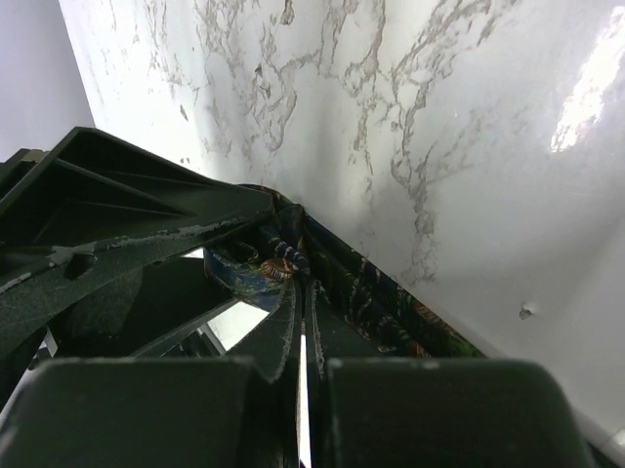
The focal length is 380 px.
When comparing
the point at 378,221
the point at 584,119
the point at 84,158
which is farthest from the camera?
the point at 84,158

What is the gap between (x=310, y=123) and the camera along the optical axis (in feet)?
0.440

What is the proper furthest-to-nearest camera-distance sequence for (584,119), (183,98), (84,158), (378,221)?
(183,98), (84,158), (378,221), (584,119)

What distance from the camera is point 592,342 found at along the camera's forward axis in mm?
81

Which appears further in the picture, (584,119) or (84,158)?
(84,158)

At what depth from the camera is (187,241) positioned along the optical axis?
0.136 metres

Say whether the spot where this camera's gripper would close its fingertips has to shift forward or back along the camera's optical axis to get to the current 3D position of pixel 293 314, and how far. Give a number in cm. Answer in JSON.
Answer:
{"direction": "back", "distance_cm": 4.3}

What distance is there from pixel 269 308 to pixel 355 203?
5.7 centimetres

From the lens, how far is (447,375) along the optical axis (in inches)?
1.30

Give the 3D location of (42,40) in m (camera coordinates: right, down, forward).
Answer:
(-0.335, -0.243, 0.472)

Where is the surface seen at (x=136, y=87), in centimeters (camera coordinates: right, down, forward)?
(-13.6, -11.6, 29.6)

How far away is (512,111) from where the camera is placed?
78mm

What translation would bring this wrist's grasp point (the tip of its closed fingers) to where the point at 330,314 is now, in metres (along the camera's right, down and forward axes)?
(0.007, 0.001, -0.044)

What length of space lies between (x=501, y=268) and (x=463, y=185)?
0.022 metres

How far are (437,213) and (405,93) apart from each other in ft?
0.106

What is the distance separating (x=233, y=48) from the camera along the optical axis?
0.159 metres

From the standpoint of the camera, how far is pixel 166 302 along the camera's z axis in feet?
0.556

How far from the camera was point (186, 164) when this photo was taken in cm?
26.0

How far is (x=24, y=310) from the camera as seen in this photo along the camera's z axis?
0.099 metres

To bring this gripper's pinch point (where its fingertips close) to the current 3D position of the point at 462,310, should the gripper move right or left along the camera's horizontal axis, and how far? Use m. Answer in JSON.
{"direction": "right", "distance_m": 0.045}

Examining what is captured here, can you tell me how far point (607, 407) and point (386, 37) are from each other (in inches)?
3.95

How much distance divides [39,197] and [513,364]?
137mm

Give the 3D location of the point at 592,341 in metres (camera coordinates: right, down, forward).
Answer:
(0.060, 0.023, 0.081)

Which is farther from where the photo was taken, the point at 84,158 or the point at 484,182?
the point at 84,158

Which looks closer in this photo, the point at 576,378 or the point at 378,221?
the point at 576,378

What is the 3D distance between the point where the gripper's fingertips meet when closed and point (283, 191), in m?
0.044

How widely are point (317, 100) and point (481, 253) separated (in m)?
0.071
